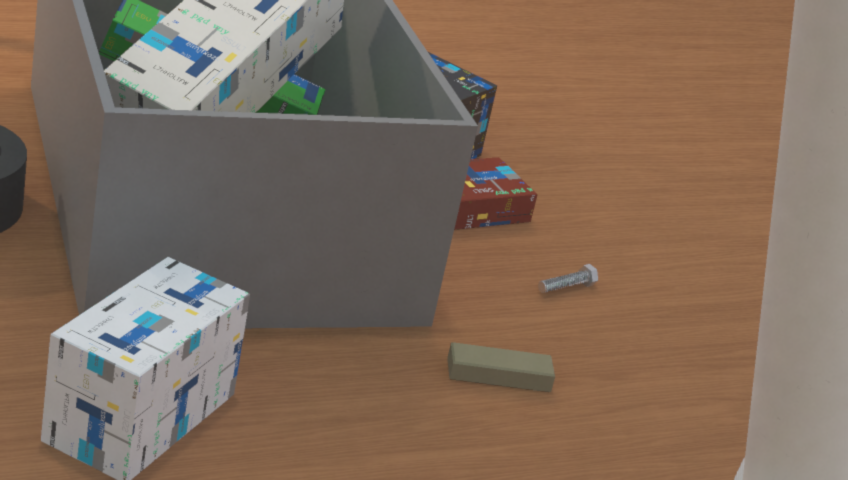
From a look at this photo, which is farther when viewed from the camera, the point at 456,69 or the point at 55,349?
the point at 456,69

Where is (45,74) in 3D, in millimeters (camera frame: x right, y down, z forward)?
(-312, -137, 1336)

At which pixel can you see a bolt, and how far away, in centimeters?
(571, 279), 129.7 centimeters

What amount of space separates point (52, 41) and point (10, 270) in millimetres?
217

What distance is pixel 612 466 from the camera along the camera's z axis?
1.108 metres

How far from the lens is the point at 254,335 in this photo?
116.3 centimetres

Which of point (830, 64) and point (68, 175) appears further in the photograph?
point (68, 175)

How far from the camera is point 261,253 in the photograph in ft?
3.735

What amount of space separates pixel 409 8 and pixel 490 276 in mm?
550

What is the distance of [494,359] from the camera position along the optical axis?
116.5cm

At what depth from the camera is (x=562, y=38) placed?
1.775 m

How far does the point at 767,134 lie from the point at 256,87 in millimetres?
639

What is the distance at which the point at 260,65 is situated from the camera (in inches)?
47.85

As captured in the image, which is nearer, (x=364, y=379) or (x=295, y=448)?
(x=295, y=448)

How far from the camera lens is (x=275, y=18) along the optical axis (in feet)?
3.990

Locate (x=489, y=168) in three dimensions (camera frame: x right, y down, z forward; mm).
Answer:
(57, -62, 1401)

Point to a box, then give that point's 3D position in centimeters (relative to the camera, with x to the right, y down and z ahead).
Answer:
[143,368], at (-16.7, 7.6, 96.2)

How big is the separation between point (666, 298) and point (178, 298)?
0.457 meters

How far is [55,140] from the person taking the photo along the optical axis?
127.2cm
